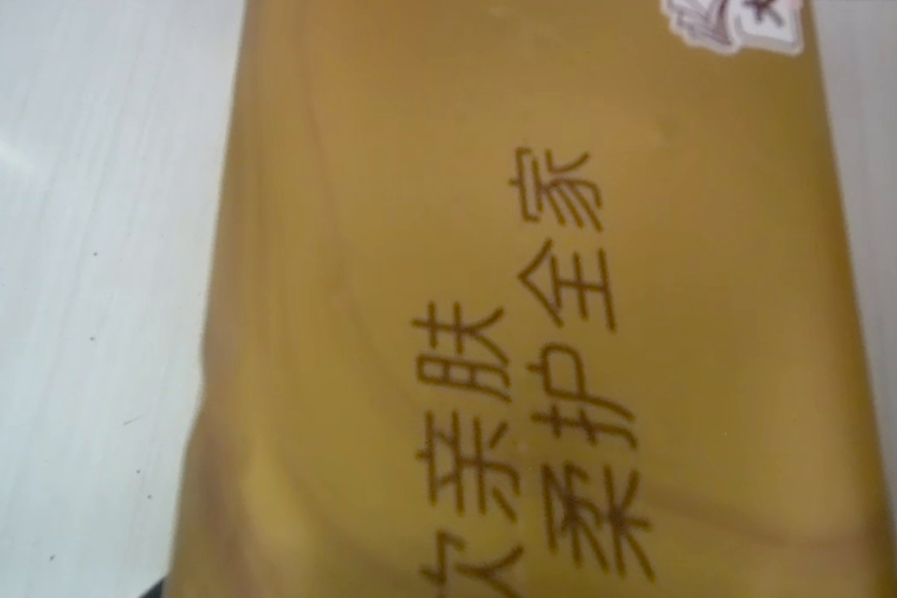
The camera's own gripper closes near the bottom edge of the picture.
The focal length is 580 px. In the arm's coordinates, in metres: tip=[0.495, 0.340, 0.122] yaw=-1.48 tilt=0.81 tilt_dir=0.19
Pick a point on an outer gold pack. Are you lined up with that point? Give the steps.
Outer gold pack: at (537, 542)
Going straight down, the gripper lands at: (530, 573)
Gap right in the picture ≈ 0.006 m
Gap up in the picture ≈ 0.010 m
Picture right, in the arm's axes = (cos(yaw), sin(yaw)) = (cos(-1.48), sin(-1.48)) = (0.091, -0.996)
Picture up, in the arm's axes = (-sin(yaw), cos(yaw)) = (0.996, 0.091)
Move = gap right × picture right + gap up × picture up = 0.006 × (0.091, -0.996) + 0.010 × (0.996, 0.091) = (0.011, -0.005) m
Target = tip + move = (0.495, 0.340) + (0.011, -0.005) = (0.506, 0.335) m
Distance to move = √(0.011² + (-0.005)²) = 0.012 m
Lined up (within 0.02 m)? 0.012 < 0.02, so yes
